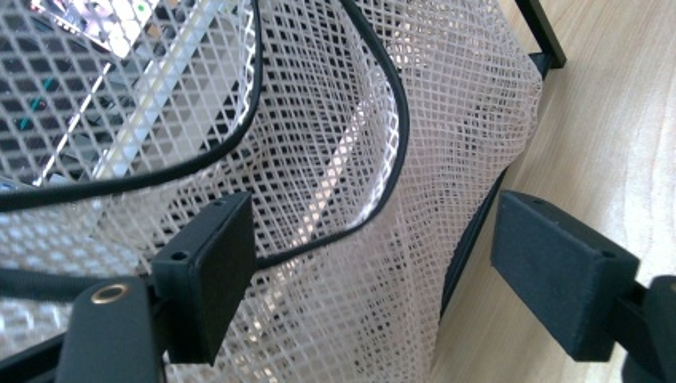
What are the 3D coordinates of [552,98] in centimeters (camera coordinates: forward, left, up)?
(29.2, -18.2, 8.0)

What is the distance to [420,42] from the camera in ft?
0.595

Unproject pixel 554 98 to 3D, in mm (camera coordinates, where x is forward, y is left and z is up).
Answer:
(291, -183, 79)

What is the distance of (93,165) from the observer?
0.389 ft

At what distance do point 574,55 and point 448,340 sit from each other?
26.2 centimetres

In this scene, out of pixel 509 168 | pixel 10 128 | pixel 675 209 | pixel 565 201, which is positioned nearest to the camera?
pixel 10 128

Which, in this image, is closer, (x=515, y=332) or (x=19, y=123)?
(x=19, y=123)

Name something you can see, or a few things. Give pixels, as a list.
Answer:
- mesh (319, 120)

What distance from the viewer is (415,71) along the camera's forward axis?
0.182m

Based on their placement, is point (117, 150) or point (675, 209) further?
point (675, 209)

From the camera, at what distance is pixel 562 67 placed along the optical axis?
0.296 m

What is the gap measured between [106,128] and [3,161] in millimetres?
29

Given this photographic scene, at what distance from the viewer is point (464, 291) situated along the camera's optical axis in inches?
10.96

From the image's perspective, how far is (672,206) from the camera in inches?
8.34

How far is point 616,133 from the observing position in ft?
0.814

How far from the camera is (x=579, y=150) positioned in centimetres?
26.1

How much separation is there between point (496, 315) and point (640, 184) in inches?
5.10
